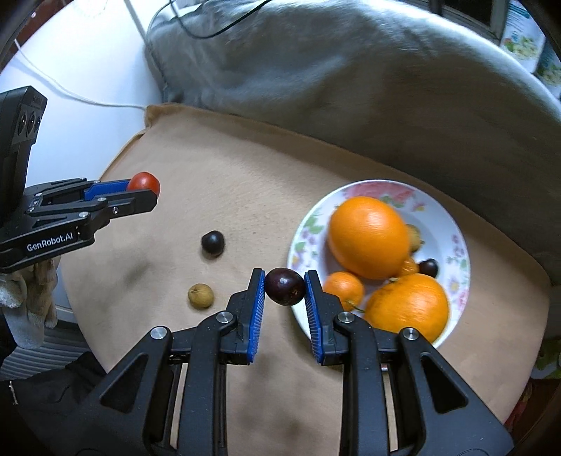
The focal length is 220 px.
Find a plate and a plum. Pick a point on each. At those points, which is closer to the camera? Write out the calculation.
Plate: pixel (452, 242), depth ≈ 16.7 cm
Plum: pixel (285, 286), depth ≈ 11.0 cm
Comparison: 11.0 < 16.7
Closer to the camera: plum
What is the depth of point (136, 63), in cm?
26.8
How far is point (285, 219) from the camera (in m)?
0.236
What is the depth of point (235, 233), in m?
0.239
